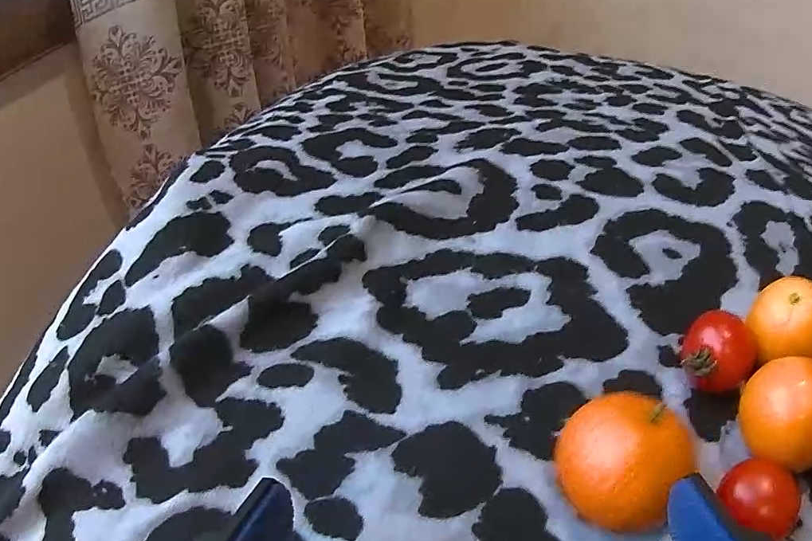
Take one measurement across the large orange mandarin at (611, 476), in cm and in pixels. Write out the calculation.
Physical size ~ 3.8 cm
Edges: (585, 519), (659, 401)
Size in the image = sqrt((659 - 585)**2 + (519 - 401)**2) = 139 px
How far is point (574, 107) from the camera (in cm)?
32.1
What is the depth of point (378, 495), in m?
0.14
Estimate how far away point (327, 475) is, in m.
0.14
